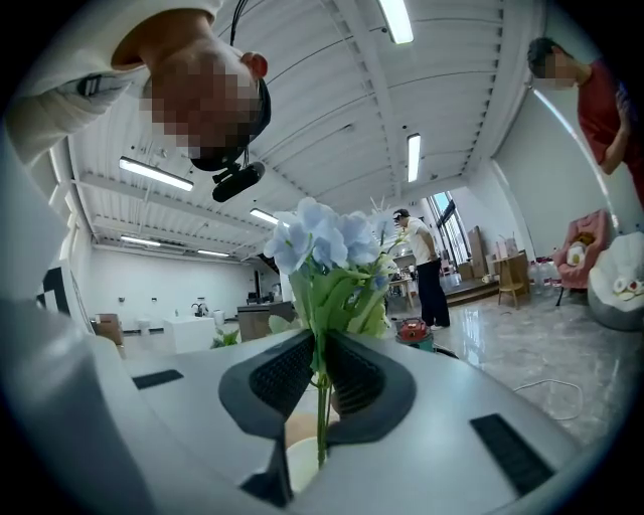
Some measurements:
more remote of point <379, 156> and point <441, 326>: point <379, 156>
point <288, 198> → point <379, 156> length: 2.01 m
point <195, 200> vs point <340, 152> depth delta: 0.37 m
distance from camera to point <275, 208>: 3.48 m
